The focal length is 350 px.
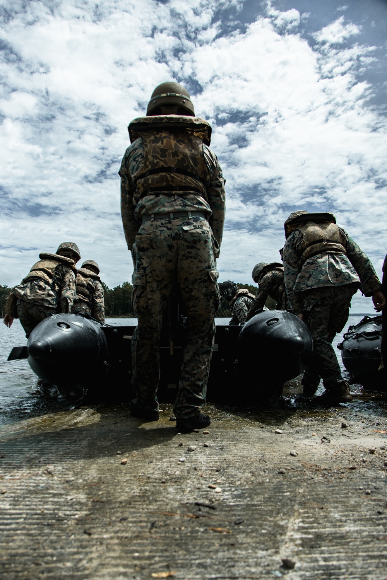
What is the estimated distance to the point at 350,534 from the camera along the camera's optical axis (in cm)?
146

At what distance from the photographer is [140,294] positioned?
9.71ft

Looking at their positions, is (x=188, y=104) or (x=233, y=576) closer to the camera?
(x=233, y=576)

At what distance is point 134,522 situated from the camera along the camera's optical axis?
1.53 metres

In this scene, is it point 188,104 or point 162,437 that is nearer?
point 162,437

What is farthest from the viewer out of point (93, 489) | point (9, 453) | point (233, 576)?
point (9, 453)

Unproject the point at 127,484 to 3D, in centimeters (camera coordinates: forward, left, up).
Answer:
(188, 35, -104)

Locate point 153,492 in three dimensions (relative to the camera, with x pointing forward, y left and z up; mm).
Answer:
(1802, 206, -1031)

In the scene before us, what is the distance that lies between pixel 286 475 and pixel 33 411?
3.18 m

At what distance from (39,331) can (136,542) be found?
2.81 m

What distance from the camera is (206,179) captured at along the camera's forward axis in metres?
3.20

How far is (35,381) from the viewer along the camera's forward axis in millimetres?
7113

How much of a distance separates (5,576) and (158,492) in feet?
2.45

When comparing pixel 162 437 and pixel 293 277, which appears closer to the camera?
pixel 162 437

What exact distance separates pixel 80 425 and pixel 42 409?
4.62ft

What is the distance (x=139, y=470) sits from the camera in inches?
81.0

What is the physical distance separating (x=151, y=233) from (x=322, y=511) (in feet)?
7.07

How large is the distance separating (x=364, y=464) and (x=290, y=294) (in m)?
2.93

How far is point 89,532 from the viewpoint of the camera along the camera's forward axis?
1452 millimetres

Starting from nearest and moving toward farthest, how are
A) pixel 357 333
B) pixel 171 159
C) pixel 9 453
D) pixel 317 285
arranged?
pixel 9 453 < pixel 171 159 < pixel 317 285 < pixel 357 333

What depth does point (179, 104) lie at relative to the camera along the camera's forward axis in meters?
3.27

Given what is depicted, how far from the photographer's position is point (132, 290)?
3023 mm

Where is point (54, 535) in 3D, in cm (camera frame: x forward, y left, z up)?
(144, 57, -100)
